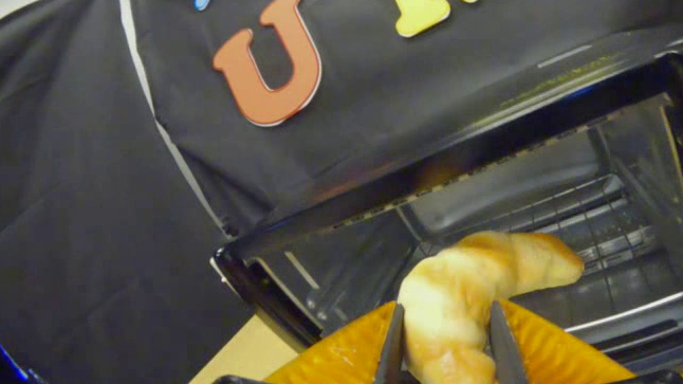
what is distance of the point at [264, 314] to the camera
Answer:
24.2 cm
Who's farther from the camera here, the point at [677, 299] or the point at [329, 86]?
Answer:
the point at [329, 86]
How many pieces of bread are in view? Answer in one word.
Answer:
One
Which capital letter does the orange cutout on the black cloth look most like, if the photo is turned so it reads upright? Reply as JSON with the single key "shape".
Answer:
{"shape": "U"}
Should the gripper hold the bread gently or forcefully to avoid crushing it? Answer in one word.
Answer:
Gently
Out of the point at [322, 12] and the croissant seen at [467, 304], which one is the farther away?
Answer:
the point at [322, 12]
